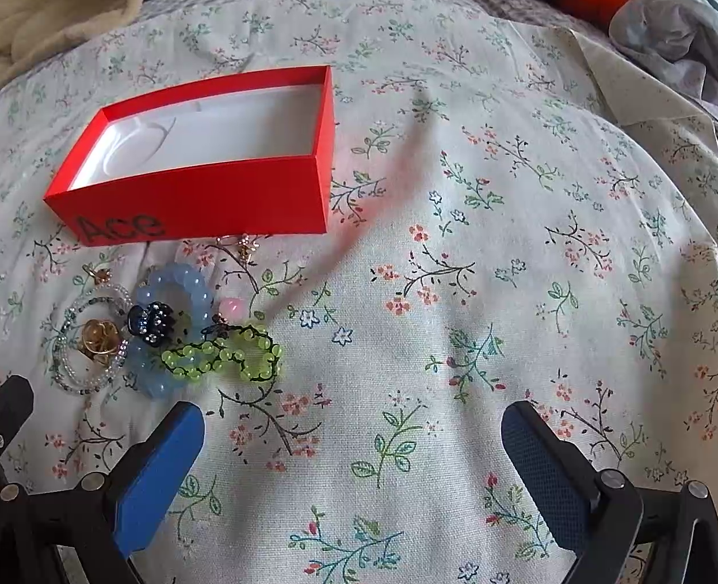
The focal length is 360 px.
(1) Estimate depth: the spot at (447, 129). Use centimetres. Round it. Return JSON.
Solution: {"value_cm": 24}
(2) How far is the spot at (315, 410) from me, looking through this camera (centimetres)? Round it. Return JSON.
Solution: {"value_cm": 15}
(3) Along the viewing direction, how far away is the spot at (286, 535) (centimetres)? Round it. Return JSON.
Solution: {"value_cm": 12}
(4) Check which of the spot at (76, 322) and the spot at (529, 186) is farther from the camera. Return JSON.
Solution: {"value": "spot at (529, 186)"}
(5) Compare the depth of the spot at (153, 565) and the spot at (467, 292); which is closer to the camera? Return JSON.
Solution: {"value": "spot at (153, 565)"}
